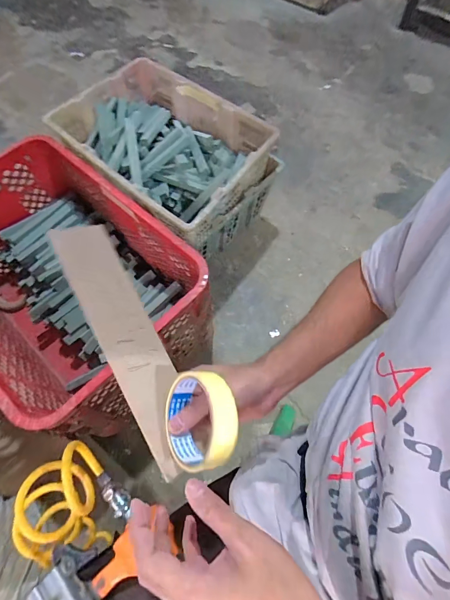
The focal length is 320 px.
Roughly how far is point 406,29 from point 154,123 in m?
1.320

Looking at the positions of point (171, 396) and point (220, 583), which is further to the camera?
point (171, 396)

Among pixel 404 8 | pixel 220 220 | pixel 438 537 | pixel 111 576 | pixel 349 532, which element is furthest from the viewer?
pixel 404 8

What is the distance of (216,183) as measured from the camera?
78.9cm

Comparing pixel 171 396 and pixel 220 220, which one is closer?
pixel 171 396

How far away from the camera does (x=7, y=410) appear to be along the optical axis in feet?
1.687

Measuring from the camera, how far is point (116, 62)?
56.22 inches

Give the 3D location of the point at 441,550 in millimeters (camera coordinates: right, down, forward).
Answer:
(136, 158, 204)

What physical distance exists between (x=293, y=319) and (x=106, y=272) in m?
0.633

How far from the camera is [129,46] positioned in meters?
1.435

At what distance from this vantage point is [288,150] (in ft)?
3.902

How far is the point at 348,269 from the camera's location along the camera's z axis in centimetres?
44.8

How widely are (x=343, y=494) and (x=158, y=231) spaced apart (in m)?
0.555

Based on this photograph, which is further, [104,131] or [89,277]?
[104,131]

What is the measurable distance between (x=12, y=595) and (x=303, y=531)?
2.361ft

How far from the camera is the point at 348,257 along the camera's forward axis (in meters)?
0.998

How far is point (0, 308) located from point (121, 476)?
58.1 cm

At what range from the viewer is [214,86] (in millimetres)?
1396

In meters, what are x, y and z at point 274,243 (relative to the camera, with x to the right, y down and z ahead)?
(0.155, -0.174, 1.005)

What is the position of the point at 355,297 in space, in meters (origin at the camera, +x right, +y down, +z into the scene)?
(0.164, -0.004, 0.409)

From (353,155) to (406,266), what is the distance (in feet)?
3.432

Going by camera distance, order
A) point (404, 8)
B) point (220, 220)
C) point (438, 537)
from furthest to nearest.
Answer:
point (404, 8), point (220, 220), point (438, 537)

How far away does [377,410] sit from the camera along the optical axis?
27.4cm
